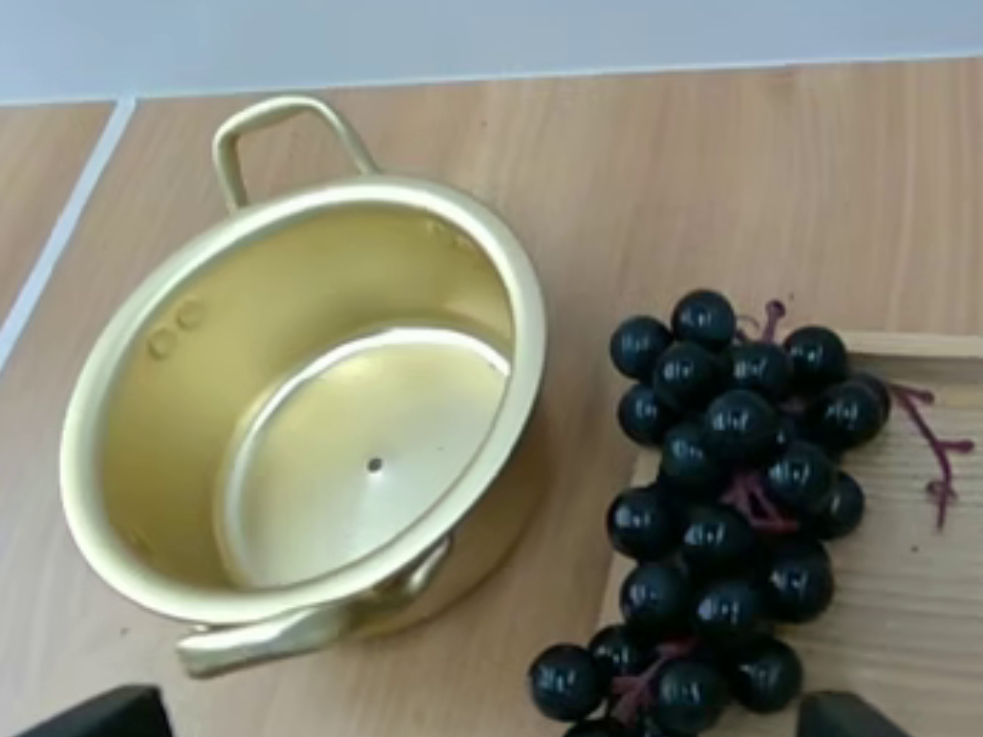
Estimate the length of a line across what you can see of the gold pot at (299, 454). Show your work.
Real size: about 15.9 cm
Edges: (121, 310), (515, 535)
Size in the image = sqrt((515 - 121)^2 + (535 - 310)^2) = 454 px
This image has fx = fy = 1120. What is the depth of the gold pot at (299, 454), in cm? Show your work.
Depth = focal length * real size / size in the image = 1120 * 15.9 / 454 = 39.2 cm
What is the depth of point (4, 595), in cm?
42.8
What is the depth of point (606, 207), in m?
0.45
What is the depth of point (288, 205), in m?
0.39
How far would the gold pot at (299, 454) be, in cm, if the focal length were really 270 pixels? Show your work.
Depth = focal length * real size / size in the image = 270 * 15.9 / 454 = 9.5 cm
